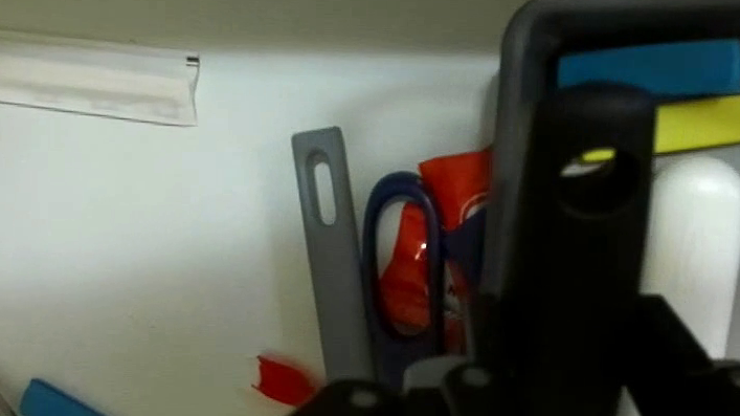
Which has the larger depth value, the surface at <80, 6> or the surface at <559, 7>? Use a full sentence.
From the camera's viewpoint, the farther of the surface at <80, 6> and the surface at <559, 7> is the surface at <80, 6>.
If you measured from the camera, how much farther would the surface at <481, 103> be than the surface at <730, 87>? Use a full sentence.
Behind the surface at <730, 87>, at a greater camera distance, sits the surface at <481, 103>, by 63 mm.
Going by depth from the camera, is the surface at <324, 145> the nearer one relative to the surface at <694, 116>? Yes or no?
No
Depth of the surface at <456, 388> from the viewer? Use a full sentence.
From the lens, the surface at <456, 388> is about 122 mm away.
